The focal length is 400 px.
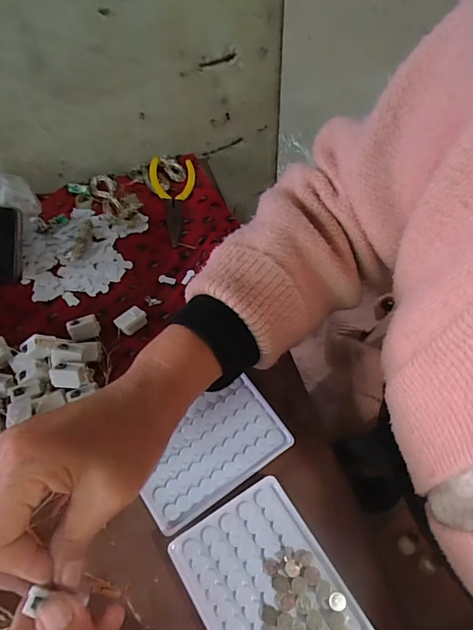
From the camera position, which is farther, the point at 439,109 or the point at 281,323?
the point at 281,323

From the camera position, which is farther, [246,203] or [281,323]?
[246,203]

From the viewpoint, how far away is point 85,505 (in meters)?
0.207

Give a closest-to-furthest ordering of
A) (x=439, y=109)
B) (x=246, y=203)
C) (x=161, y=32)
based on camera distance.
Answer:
(x=439, y=109) → (x=161, y=32) → (x=246, y=203)

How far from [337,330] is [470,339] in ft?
0.854

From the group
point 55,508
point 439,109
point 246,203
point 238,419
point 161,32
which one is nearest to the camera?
point 55,508

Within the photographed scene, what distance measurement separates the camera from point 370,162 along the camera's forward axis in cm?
27.2

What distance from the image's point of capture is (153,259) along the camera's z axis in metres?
0.443

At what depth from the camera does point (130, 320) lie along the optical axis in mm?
387

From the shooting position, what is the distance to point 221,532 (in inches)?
11.36

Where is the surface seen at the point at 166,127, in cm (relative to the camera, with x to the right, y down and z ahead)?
(-8.1, -21.5, 49.5)

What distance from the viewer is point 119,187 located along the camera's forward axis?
1.569 feet

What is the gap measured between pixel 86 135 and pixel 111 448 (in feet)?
1.274

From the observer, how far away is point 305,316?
0.307 metres

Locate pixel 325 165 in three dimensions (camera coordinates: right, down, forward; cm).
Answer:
(7.0, -11.5, 32.3)

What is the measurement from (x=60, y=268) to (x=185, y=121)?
0.738 feet

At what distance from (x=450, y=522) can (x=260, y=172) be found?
49.1 cm

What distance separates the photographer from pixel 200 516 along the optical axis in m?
0.307

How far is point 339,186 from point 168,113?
268 millimetres

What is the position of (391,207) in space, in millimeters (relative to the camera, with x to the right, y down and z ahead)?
(107, -72, 279)

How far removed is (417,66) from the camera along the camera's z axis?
0.826 feet

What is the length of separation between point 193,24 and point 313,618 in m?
0.521

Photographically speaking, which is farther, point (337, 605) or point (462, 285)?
point (337, 605)
